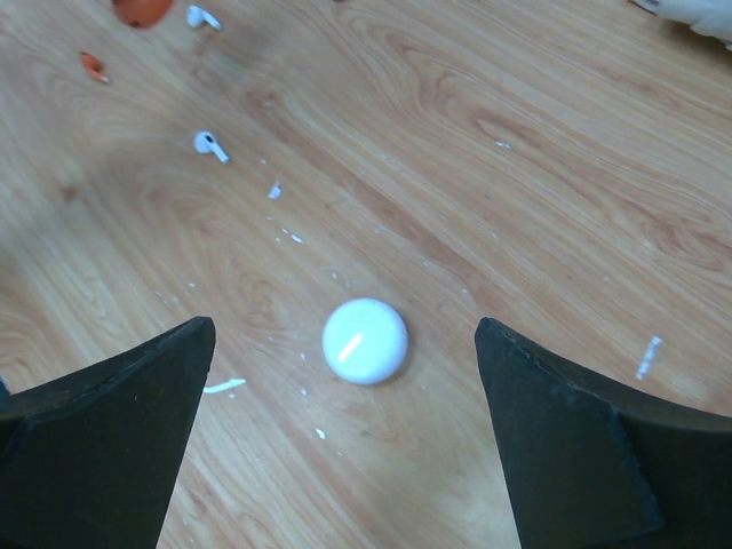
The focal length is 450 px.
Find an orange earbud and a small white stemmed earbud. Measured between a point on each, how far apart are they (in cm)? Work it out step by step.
Orange earbud: at (93, 65), depth ≈ 38.4 cm
Small white stemmed earbud: at (204, 142), depth ≈ 33.0 cm
Offset across the image ≈ 14.4 cm
Depth offset = 38.4 − 33.0 = 5.4 cm
Distance = √(offset across the image² + depth offset²) = √(14.4² + 5.4²) = 15.4 cm
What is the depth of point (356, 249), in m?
0.291
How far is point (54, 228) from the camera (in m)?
0.341
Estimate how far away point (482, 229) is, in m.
0.281
